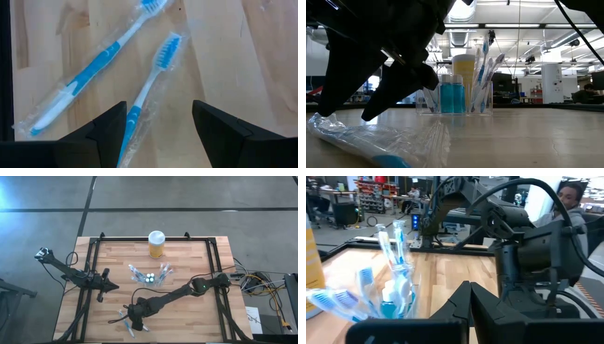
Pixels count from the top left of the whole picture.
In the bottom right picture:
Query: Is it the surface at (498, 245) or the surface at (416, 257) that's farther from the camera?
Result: The surface at (416, 257)
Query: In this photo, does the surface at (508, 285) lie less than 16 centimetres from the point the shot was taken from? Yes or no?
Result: No
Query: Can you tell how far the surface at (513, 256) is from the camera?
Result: 24.1 centimetres
